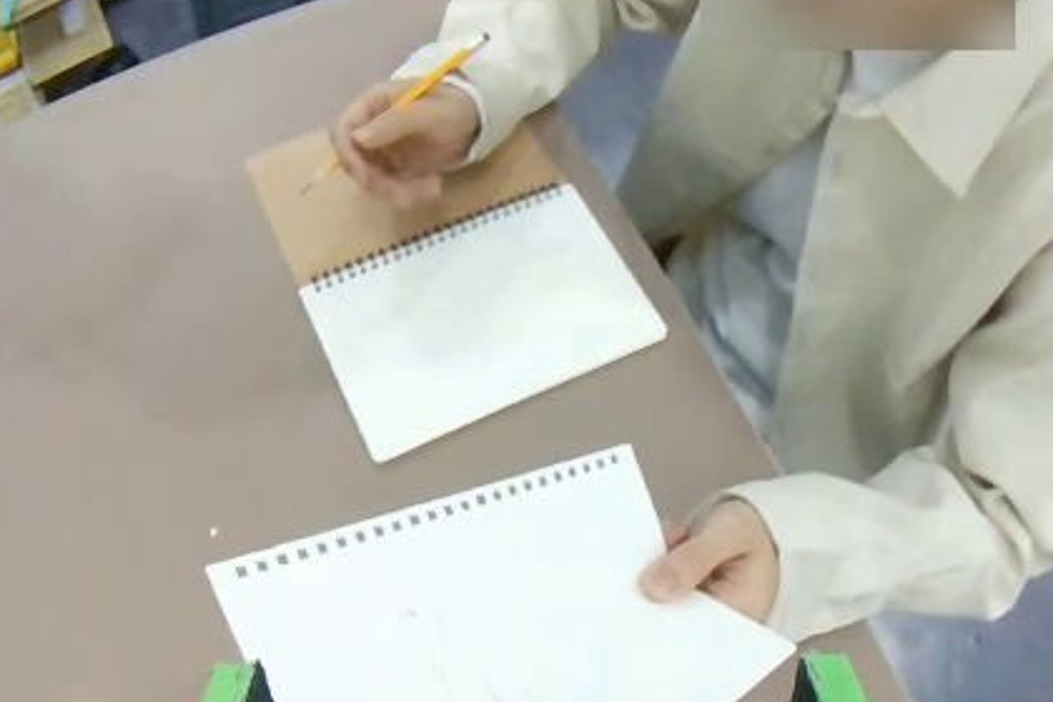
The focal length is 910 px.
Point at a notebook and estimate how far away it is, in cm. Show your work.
Location: (457, 307)
Edges: (310, 314), (578, 196)
Size in the image = sqrt((578 - 310)^2 + (314 - 196)^2) = 293 px
Real size ≈ 20.6 cm
Distance from the camera = focal length * real size / size in the image = 910 * 20.6 / 293 = 64.0 cm
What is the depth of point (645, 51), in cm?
186.3
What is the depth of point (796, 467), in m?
0.745
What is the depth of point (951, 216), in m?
0.506
